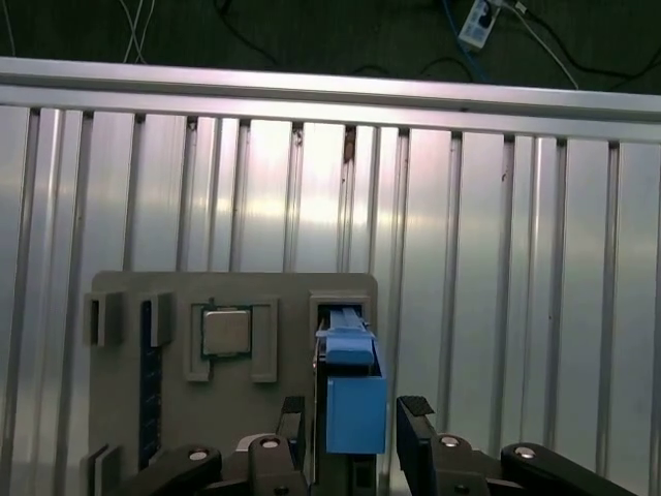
closest between the spot at pixel (x=420, y=266) and the disk near (x=353, y=397): the disk near (x=353, y=397)
dist the disk near (x=353, y=397) to the processor chip near (x=225, y=333): 164 mm
depth at the processor chip near (x=225, y=333): 285 mm
measured depth of the spot at pixel (x=520, y=66): 1174 mm
estimated depth of the spot at pixel (x=169, y=205): 308 mm
